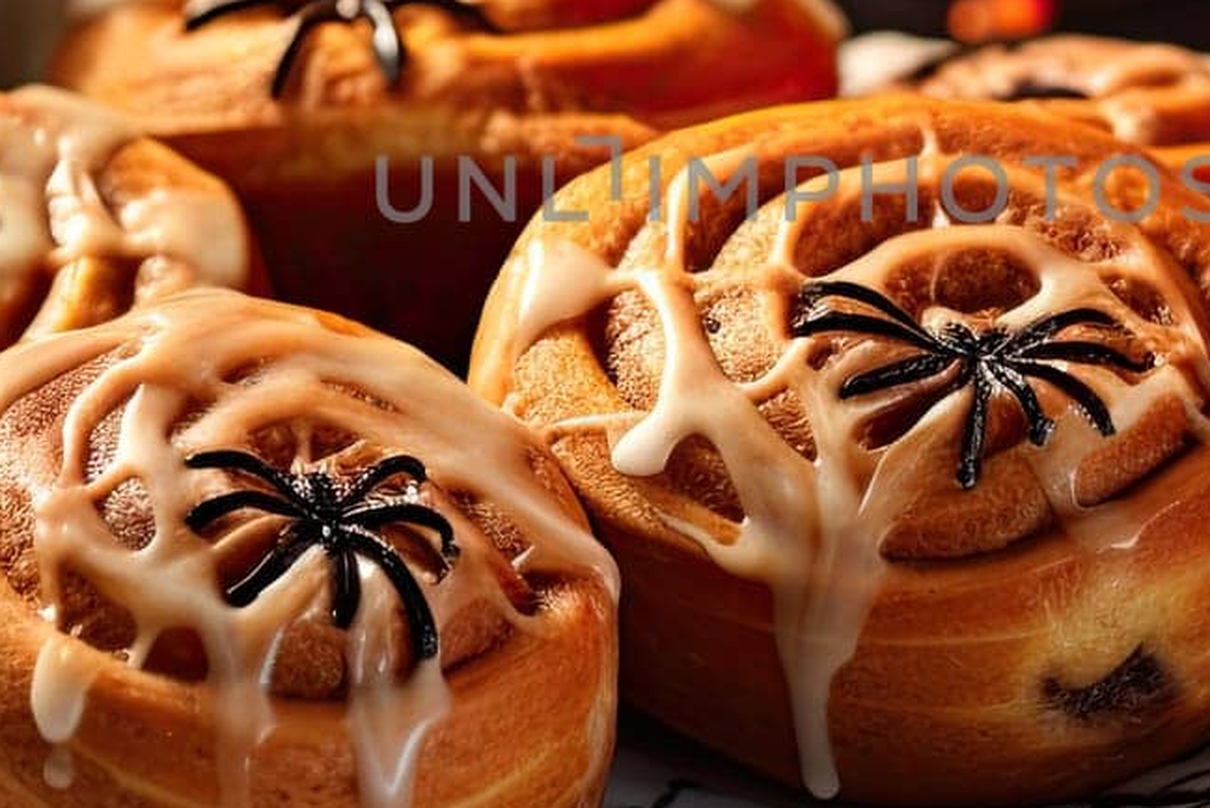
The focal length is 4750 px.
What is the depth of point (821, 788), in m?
0.478
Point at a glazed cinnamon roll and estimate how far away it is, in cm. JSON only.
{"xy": [933, 443], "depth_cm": 47.9}
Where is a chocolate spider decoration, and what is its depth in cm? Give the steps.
Position in the image: (970, 362)
Edges: (791, 323), (1134, 374)
Span in the image = sqrt((1134 - 791)**2 + (374 - 323)**2) = 347 px
True span ~ 3.6 cm
Distance = focal length * true span / span in the image = 4750 * 3.6 / 347 = 49.3 cm
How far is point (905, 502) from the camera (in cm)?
47.7
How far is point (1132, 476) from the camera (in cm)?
48.4
